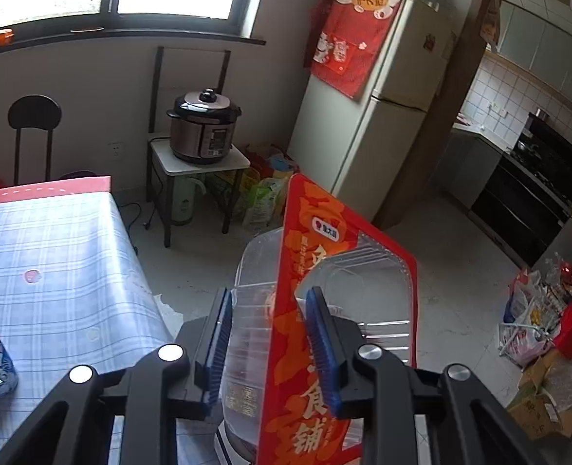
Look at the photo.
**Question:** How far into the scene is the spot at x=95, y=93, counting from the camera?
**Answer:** ~1.012 m

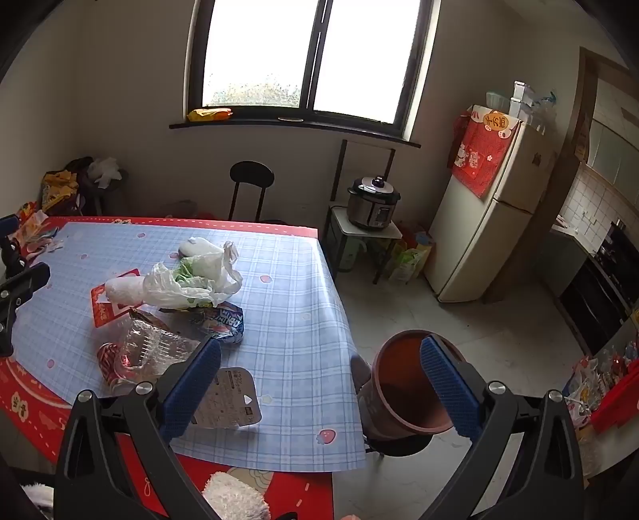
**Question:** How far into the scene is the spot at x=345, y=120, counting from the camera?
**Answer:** ~1.399 m

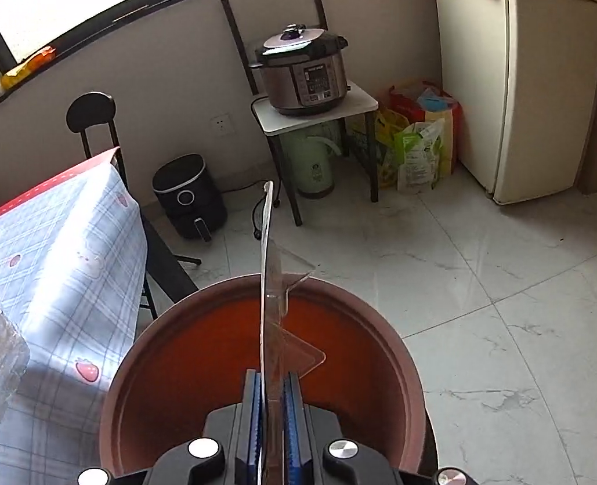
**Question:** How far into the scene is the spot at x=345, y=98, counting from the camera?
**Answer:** ~1.145 m

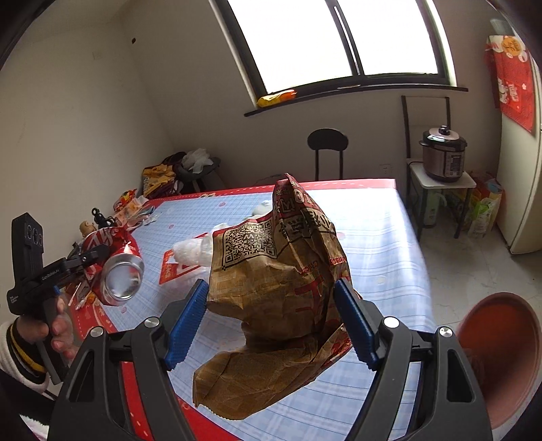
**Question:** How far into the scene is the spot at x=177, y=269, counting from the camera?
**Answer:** ~0.443 m

